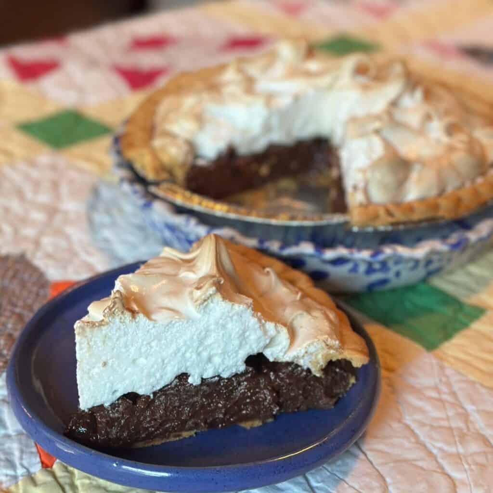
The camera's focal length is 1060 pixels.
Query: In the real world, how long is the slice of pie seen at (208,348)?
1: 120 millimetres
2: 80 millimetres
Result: 1: 120 millimetres
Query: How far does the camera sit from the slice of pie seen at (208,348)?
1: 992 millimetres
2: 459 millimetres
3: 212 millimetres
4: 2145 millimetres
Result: 2: 459 millimetres
